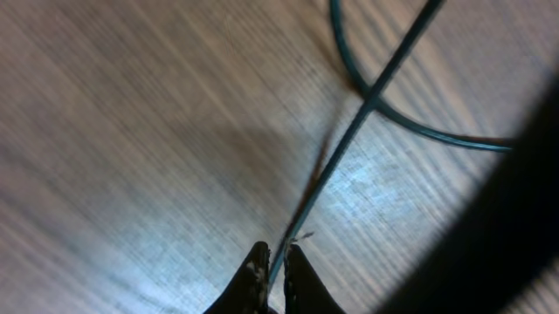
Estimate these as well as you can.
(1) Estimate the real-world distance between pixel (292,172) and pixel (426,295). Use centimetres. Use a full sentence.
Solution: The distance from pixel (292,172) to pixel (426,295) is 9 cm.
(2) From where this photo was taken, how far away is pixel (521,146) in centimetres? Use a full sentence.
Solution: Pixel (521,146) has a depth from the camera of 13 cm.
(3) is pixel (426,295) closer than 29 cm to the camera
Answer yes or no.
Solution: Yes
